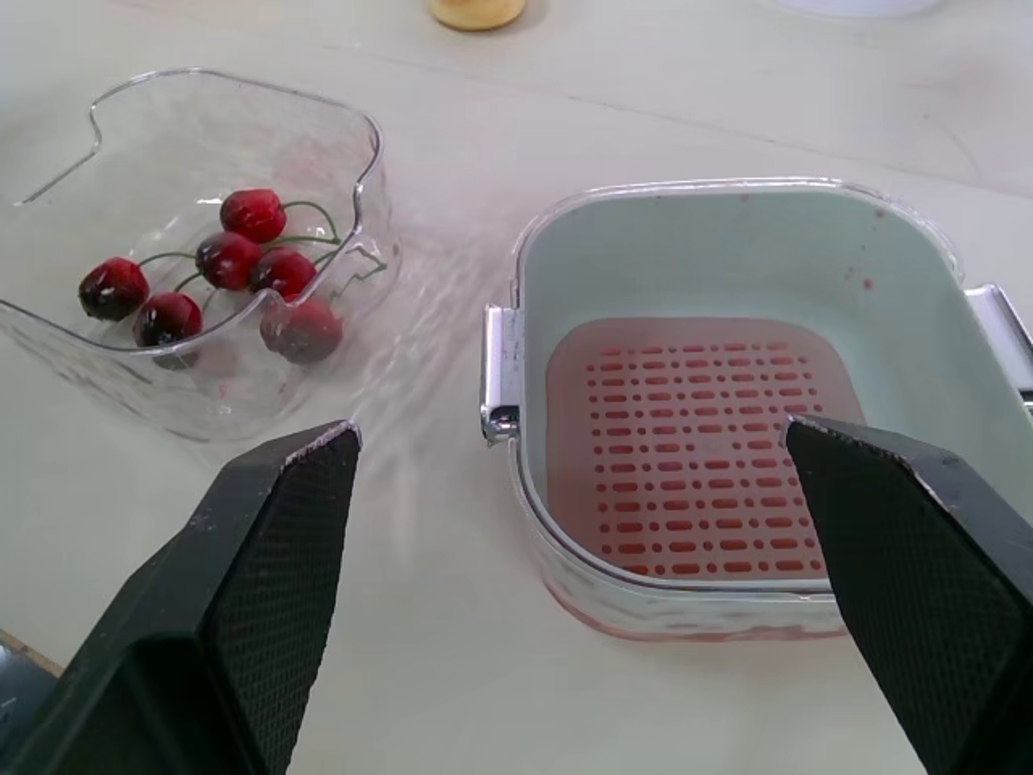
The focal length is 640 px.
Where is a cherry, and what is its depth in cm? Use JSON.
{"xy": [113, 289], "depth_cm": 29.6}
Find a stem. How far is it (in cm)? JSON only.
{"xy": [299, 202], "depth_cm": 34.2}
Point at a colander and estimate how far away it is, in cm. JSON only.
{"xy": [686, 315], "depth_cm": 27.4}
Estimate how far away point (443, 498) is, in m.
0.25
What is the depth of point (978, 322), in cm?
20.1
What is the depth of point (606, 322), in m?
0.28
